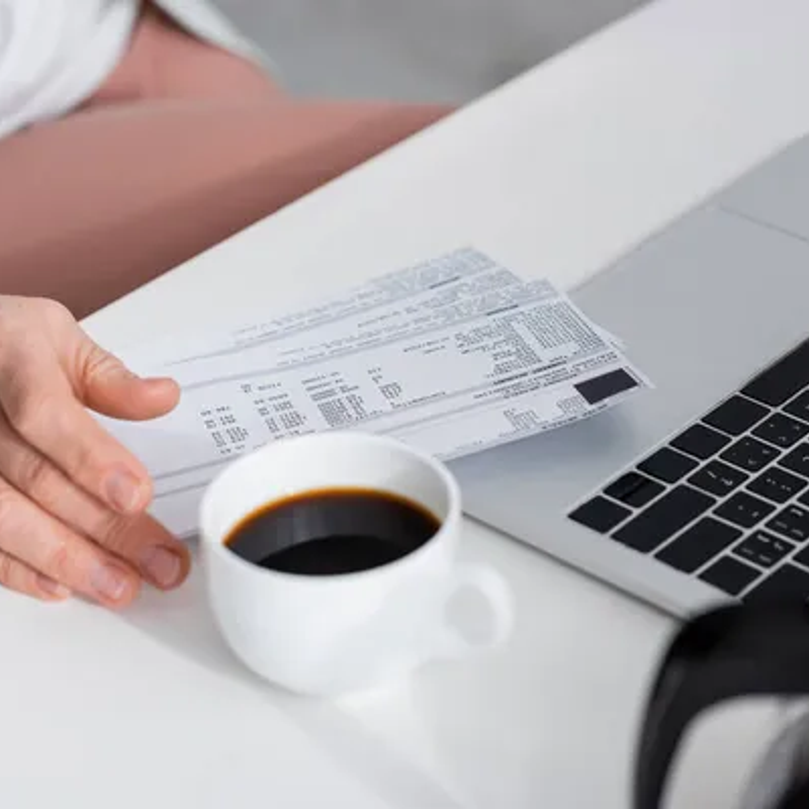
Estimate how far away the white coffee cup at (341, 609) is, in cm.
81.7
